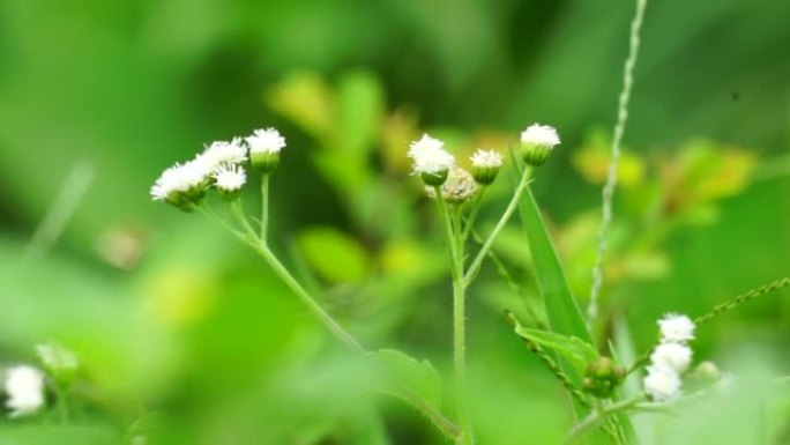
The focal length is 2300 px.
Q1. I'd like the distance from the camera to the small white floret seen at (179, 179).
A1. 12.8 inches, roughly.

Q2. what depth is the white flower cluster seen at (215, 169) at
A2. The camera is 12.8 inches from the white flower cluster seen at (215, 169).

Q3. What's the distance from my viewpoint to the spot at pixel (67, 331)?
A3. About 10.0 inches.

Q4. How distant is the green stem seen at (497, 228) from the white flower cluster seen at (215, 169)?
A4. The distance is about 1.7 inches.

Q5. Tell me how far into the scene the hairy stem seen at (332, 323) sits, measured from the camera.
A5. About 12.1 inches.

Q6. What's the as-the-crow-flies distance from the hairy stem seen at (332, 323) to the small white floret seen at (179, 179)?
A6. Close to 1.4 inches.

